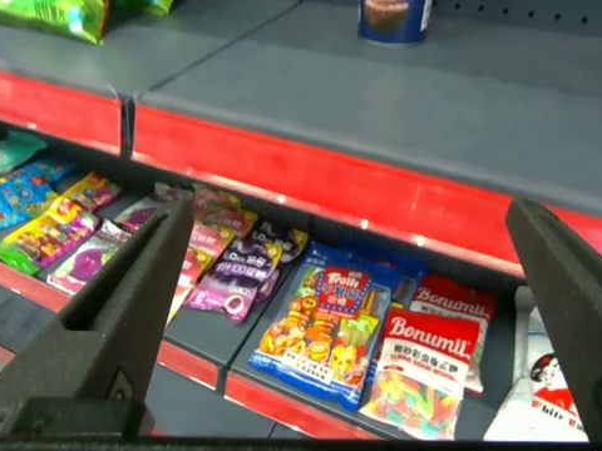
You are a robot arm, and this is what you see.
- Find the distance between the spot at pixel 236,108 and the camera.
- It's roughly 27.6 cm from the lens.
- How far is the spot at pixel 53,30 located from the spot at pixel 16,393?
- Best guess: 44.9 cm.
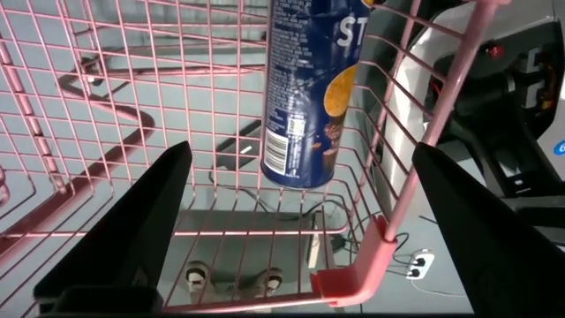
- Find the distance between the spot at pixel 48,211 and the camera.
- It's roughly 36.5 cm from the lens.
- How far is the spot at pixel 435,285 located from the spot at pixel 512,152?
- Best guess: 105.5 cm.
